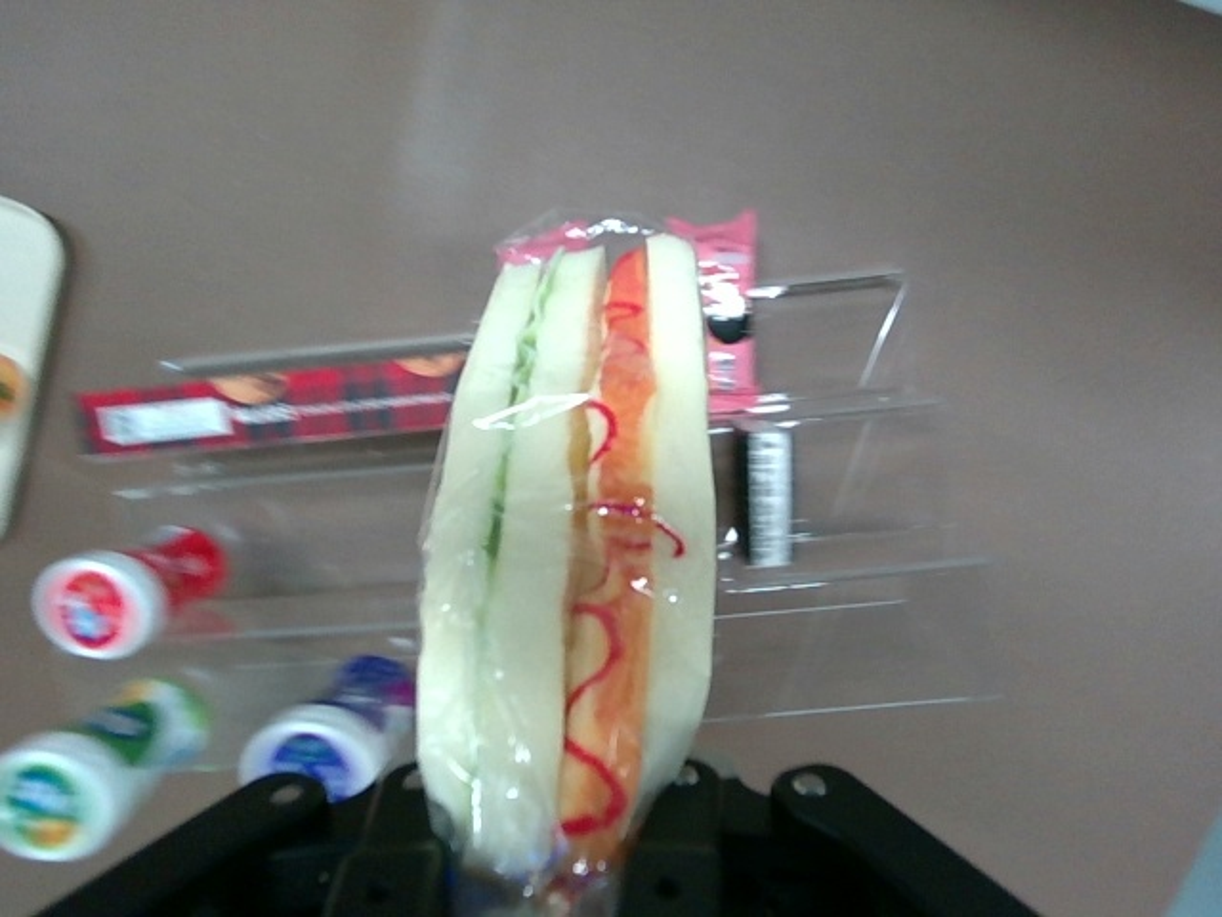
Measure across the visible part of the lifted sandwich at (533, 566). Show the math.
Real size: about 4.8 cm
Edge pixels: (423, 565), (715, 569)
Apparent size = sqrt((715 - 423)^2 + (569 - 565)^2) = 292 px
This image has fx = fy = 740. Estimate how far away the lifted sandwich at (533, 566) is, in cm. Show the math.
Distance = focal length * real size / apparent size = 740 * 4.8 / 292 = 12.2 cm
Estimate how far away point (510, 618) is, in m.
0.112
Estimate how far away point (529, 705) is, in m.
0.104
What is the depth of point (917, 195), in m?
0.498
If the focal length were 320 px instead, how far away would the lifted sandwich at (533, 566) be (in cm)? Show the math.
Distance = focal length * real size / apparent size = 320 * 4.8 / 292 = 5.3 cm
